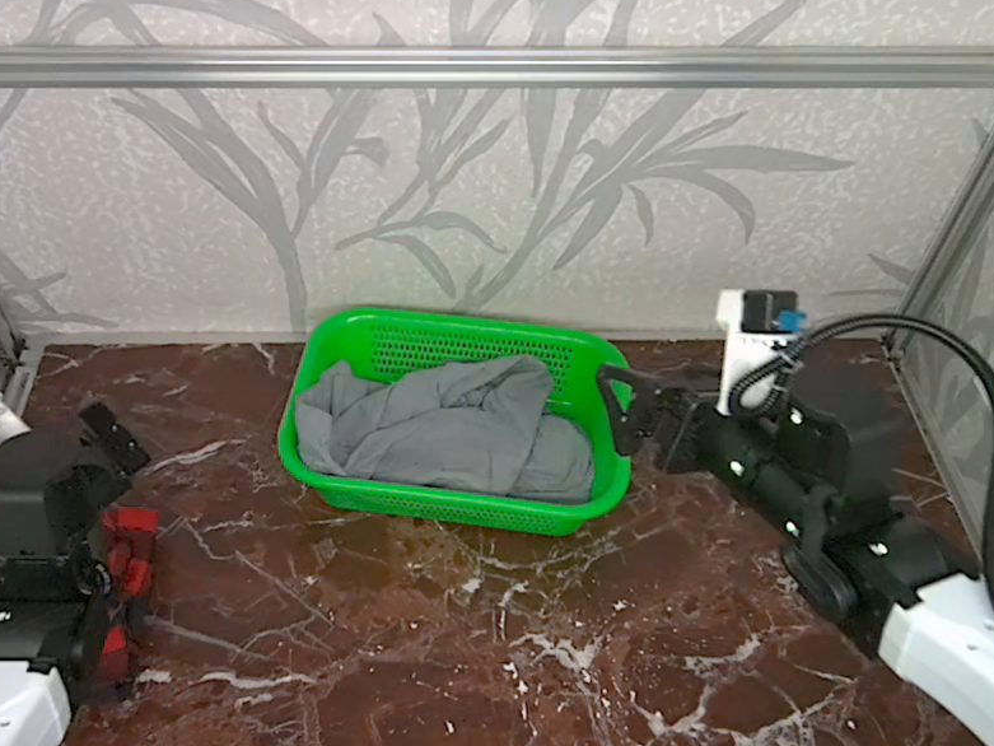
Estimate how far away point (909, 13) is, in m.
0.96
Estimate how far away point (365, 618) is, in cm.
98.9
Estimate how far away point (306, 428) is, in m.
1.02
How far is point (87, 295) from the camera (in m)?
1.24
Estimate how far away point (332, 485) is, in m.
1.01
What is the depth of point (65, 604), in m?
0.60
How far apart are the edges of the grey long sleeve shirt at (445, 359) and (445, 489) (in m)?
0.15
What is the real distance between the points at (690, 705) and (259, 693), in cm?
43.0
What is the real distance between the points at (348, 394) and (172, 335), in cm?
31.4
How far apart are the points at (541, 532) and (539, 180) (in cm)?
41.7
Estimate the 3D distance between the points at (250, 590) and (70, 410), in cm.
35.9
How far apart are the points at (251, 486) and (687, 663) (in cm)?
52.0
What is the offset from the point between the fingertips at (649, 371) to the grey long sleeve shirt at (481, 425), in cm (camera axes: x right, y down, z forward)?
-11.8, 4.7, 31.2
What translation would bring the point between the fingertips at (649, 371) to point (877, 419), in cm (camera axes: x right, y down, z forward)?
8.5, 4.1, -21.2
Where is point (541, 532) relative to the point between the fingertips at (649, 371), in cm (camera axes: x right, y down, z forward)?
-5.5, 16.5, 25.8
